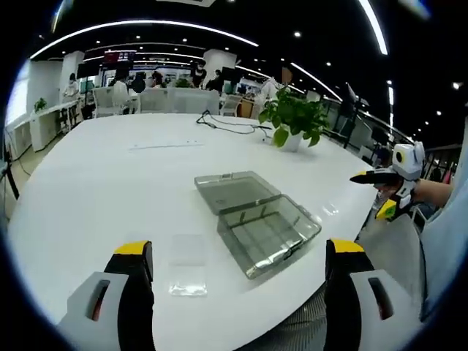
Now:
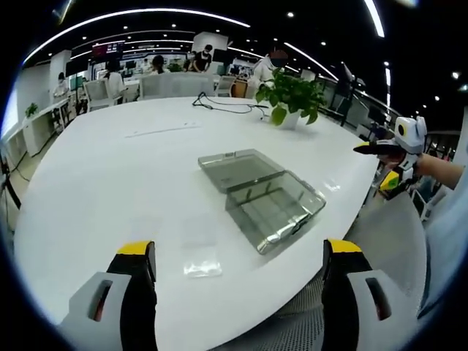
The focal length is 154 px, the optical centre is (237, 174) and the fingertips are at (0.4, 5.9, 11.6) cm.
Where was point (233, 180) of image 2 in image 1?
[228, 202]
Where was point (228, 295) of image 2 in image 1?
[212, 316]
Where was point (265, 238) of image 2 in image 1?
[254, 263]
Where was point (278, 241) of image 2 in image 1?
[268, 267]
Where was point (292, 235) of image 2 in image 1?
[284, 261]
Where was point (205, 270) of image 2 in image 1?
[190, 289]
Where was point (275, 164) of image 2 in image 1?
[272, 187]
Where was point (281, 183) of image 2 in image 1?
[277, 207]
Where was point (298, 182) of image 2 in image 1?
[295, 207]
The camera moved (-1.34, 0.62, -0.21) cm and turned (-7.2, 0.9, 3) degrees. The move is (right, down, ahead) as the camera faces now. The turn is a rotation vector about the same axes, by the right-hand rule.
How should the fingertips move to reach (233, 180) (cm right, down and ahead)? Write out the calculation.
In image 1: (228, 202)
Lens distortion: small
Corrected for the turn = (228, 202) rotated by (7.2, -0.9, -3) degrees = (227, 183)
Shift in x = 227 - 233 = -6 px, too small to triangulate
Estimated depth ~ 29.4 cm
Right of the camera = (x - centre x) * depth / focal length = (233 - 237) * 29.4 / 154 = -0.8 cm
Down from the camera = (y - centre y) * depth / focal length = (180 - 174) * 29.4 / 154 = 1.1 cm
From the fingertips = (right, down, depth) - fingertips = (-0.8, 1.1, 29.4) - (0.4, 5.9, 11.6) = (-1.2, -4.8, 17.8) cm
Would the fingertips close on that exact spot? no
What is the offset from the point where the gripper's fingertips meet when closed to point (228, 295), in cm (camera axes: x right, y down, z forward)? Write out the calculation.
In image 1: (212, 316)
Lens distortion: too large to triangulate
Estimated depth ~ 15.2 cm
Right of the camera ~ -1.2 cm
Down from the camera ~ 15.4 cm
From the fingertips = (right, down, depth) - fingertips = (-1.2, 15.4, 15.2) - (0.4, 5.9, 11.6) = (-1.6, 9.5, 3.6) cm
Would the fingertips close on that exact spot? no
